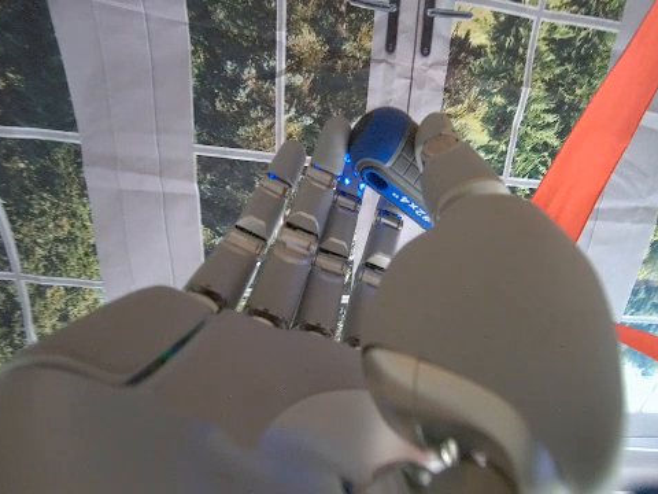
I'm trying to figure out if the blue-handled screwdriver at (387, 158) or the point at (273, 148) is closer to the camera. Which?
the blue-handled screwdriver at (387, 158)
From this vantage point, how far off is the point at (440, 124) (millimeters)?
around 109 millimeters
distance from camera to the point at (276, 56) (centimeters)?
around 40.9 centimeters
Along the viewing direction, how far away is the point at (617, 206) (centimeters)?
around 44.1 centimeters
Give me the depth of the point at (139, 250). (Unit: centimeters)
around 49.3 centimeters
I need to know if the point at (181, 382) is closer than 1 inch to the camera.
no
